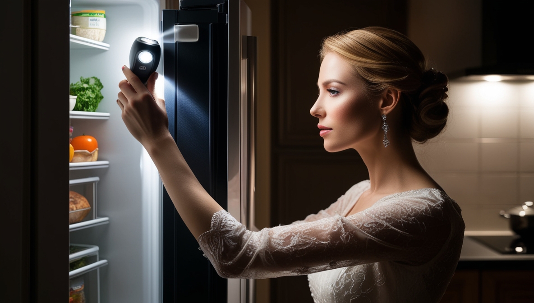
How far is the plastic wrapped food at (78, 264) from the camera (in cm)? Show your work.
Edges: (69, 267), (87, 260)
Real span ≈ 4.8 cm
Apparent span = √((87 − 69)² + (267 − 260)²) = 19 px
Focal length ≈ 380 px
Distance = focal length × real span ÷ apparent span = 380 × 4.8 ÷ 19 = 96.0 cm
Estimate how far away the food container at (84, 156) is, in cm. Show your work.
Edges: (70, 161), (98, 148)
Real span ≈ 7.9 cm
Apparent span = √((98 − 70)² + (161 − 148)²) = 31 px
Distance = focal length × real span ÷ apparent span = 380 × 7.9 ÷ 31 = 96.8 cm
